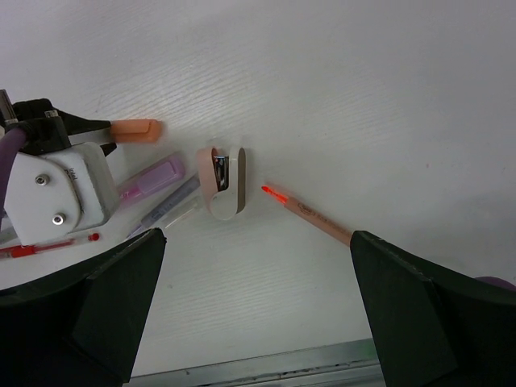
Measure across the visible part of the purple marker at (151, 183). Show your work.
Actual size ~ 2.5 cm
Edge pixels: (144, 169), (156, 192)
Size in the image = sqrt((156 - 144)**2 + (192 - 169)**2) = 26 px
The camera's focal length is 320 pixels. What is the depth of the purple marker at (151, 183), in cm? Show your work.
Distance = focal length * actual size / size in the image = 320 * 2.5 / 26 = 30.8 cm
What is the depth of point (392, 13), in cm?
25.3
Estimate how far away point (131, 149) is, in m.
0.318
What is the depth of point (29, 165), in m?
0.141
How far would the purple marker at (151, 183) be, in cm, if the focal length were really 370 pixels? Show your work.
Distance = focal length * actual size / size in the image = 370 * 2.5 / 26 = 35.6 cm
